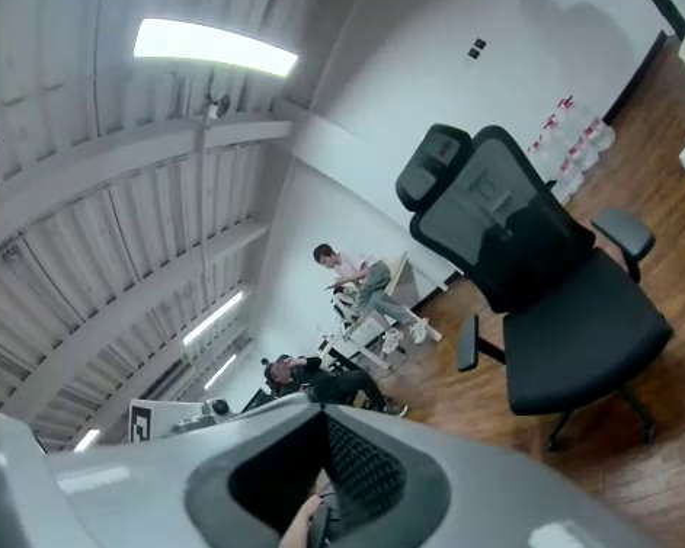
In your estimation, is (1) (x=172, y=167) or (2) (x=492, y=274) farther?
(1) (x=172, y=167)

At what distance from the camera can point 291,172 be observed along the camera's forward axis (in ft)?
9.030

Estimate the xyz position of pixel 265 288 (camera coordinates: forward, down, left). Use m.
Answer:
(4.055, 0.264, 1.481)

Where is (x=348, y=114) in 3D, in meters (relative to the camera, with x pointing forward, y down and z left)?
(2.106, -1.706, -0.081)

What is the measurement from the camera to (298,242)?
324.1cm

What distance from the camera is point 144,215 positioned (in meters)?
1.638

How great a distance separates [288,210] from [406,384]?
8.813ft

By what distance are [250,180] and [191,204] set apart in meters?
0.945

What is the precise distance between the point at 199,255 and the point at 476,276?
9.381ft

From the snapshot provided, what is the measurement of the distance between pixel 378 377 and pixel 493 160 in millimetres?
2669

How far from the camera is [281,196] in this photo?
2.987 m

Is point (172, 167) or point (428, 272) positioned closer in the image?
point (172, 167)

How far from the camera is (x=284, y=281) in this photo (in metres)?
3.761

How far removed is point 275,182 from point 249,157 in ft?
1.671

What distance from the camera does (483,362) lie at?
1.306 meters

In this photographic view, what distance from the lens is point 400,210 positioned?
2.291 metres

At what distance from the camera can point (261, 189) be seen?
3036 mm

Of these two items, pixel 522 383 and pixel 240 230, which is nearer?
pixel 522 383

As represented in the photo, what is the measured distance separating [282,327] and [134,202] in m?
3.543

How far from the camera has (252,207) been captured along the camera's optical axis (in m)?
3.199

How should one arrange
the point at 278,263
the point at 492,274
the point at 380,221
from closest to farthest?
the point at 492,274, the point at 380,221, the point at 278,263

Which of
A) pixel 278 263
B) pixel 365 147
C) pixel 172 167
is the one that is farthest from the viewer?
pixel 278 263

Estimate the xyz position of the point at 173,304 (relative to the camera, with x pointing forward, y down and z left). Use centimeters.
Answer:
(264.3, 39.4, 243.2)
